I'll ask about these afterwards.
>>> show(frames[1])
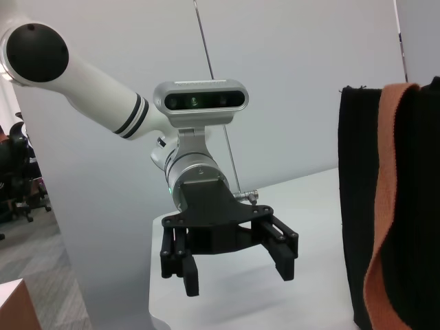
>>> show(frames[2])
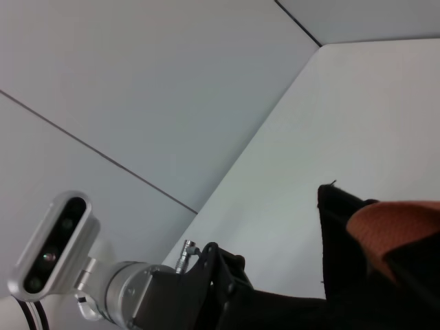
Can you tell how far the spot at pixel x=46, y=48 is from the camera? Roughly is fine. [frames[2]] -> 0.68 m
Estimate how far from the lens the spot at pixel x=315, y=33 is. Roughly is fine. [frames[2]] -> 0.81 m
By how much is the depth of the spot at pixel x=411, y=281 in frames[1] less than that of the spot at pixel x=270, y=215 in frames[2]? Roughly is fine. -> 0.35 m
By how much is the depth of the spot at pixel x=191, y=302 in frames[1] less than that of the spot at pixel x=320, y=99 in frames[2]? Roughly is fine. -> 0.21 m
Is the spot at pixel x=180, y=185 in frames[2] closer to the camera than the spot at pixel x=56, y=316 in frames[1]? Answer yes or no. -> yes
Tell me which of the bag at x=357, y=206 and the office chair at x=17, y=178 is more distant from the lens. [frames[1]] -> the office chair
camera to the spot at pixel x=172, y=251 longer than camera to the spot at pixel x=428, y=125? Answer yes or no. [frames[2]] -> yes
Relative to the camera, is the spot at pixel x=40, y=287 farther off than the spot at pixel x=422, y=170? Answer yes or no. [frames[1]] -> yes
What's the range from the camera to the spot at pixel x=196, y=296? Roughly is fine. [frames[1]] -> 0.49 m
